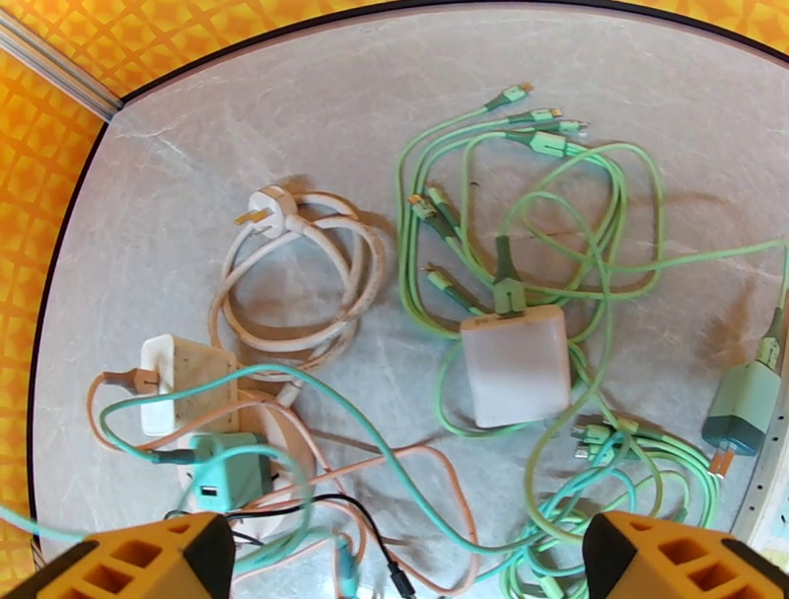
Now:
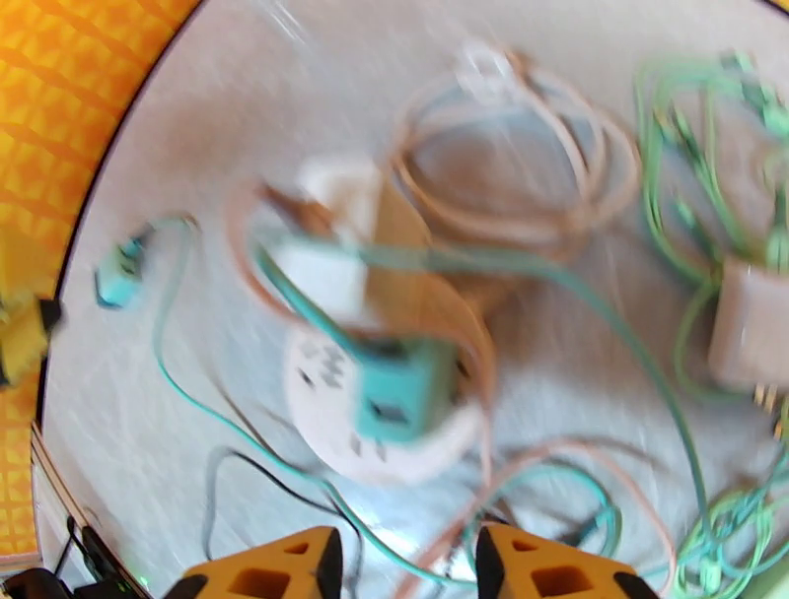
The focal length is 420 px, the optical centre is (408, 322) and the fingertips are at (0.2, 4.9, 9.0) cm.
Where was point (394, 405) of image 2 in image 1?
[210, 484]
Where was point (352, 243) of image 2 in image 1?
[165, 393]
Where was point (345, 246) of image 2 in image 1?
[162, 393]
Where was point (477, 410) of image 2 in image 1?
[291, 478]
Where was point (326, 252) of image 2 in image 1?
[154, 399]
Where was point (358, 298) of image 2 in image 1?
[175, 424]
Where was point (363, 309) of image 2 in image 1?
[175, 430]
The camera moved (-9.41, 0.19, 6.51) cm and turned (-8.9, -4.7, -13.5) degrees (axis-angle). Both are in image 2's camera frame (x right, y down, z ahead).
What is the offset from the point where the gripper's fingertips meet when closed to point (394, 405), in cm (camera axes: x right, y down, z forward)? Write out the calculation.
Match in image 1: (210, 484)
Lens distortion: too large to triangulate
Estimated depth ≈ 13.2 cm
Right of the camera = (x - centre x) * depth / focal length = (394 - 408) * 13.2 / 420 = -0.4 cm
Down from the camera = (y - centre y) * depth / focal length = (405 - 322) * 13.2 / 420 = 2.6 cm
From the fingertips = (right, down, depth) - fingertips = (-0.4, 2.6, 13.2) - (0.2, 4.9, 9.0) = (-0.6, -2.3, 4.2) cm
Between the fingers? no
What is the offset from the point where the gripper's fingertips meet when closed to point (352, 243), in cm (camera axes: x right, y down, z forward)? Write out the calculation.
Match in image 1: (165, 393)
Lens distortion: too large to triangulate
Estimated depth ≈ 13.2 cm
Right of the camera = (x - centre x) * depth / focal length = (352 - 408) * 13.2 / 420 = -1.8 cm
Down from the camera = (y - centre y) * depth / focal length = (243 - 322) * 13.2 / 420 = -2.5 cm
From the fingertips = (right, down, depth) - fingertips = (-1.8, -2.5, 13.2) - (0.2, 4.9, 9.0) = (-2.0, -7.4, 4.2) cm
Between the fingers? no
